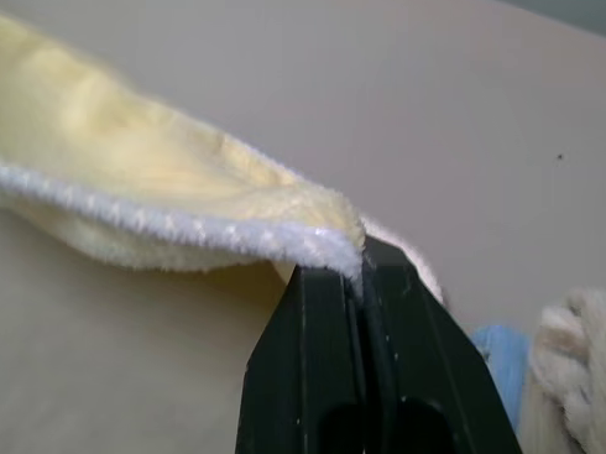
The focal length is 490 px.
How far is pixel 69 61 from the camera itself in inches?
10.12

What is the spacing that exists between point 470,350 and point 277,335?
0.087 ft

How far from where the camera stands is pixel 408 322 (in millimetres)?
68

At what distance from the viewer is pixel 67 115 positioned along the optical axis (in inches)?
8.97

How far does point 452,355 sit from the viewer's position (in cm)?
6.5

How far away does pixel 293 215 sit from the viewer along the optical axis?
91mm

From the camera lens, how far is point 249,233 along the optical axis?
0.09 m

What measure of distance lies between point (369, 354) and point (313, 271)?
0.02 metres

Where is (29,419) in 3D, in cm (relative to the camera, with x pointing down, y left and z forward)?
(7.6, 10.8, 19.0)

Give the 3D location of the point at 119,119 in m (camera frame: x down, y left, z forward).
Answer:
(-0.052, 0.088, 0.232)

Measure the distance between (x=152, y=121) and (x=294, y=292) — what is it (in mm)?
188

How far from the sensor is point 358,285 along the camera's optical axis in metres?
0.08

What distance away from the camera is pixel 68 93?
23.9 centimetres

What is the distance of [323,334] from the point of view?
0.07 metres

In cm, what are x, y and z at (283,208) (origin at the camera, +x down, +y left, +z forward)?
(-0.4, 0.4, 9.5)
